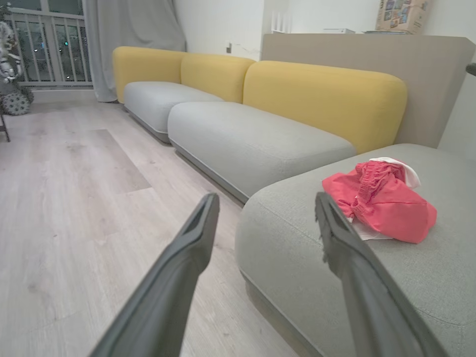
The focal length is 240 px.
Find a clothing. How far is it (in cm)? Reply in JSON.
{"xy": [371, 192], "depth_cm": 48.4}
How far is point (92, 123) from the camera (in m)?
2.089
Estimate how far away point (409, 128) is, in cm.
132.7
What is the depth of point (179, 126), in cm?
151.9
